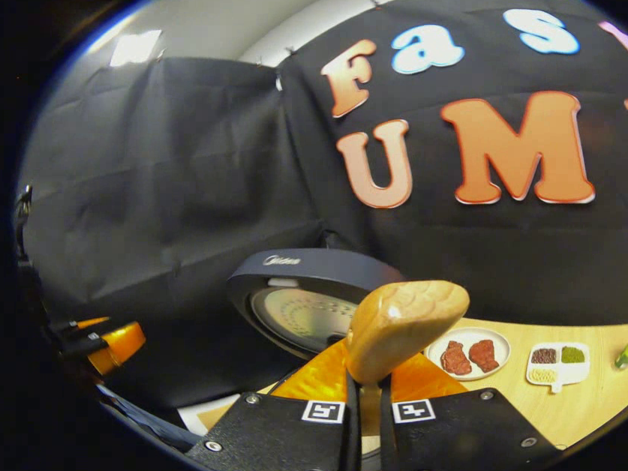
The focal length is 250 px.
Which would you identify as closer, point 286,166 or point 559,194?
point 559,194

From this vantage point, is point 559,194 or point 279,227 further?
point 279,227

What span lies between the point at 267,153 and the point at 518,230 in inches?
41.51

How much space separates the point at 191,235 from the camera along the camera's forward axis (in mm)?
891

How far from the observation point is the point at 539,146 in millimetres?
325

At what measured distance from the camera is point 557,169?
12.08 inches

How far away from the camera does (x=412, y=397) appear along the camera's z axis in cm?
7.0

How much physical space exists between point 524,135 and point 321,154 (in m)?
0.721

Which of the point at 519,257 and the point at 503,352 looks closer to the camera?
the point at 503,352

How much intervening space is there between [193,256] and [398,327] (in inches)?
37.88

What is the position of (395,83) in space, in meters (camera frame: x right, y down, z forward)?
(0.207, -0.504, 0.537)

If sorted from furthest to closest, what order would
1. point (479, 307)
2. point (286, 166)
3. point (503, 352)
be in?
1. point (286, 166)
2. point (479, 307)
3. point (503, 352)

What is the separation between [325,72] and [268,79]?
1.505 ft

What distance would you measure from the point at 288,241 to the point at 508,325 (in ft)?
3.173

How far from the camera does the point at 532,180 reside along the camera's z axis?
1.212ft

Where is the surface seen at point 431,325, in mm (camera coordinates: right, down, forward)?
(36, 34, 66)

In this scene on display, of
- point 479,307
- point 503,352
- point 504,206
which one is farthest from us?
point 479,307

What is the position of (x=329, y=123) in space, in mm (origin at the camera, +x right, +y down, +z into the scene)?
(40, -470, 804)

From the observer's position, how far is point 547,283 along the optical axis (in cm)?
39.4

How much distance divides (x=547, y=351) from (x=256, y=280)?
630 millimetres

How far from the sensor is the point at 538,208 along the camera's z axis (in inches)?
14.94

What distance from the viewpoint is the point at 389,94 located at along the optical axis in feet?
1.861

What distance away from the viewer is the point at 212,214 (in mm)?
938
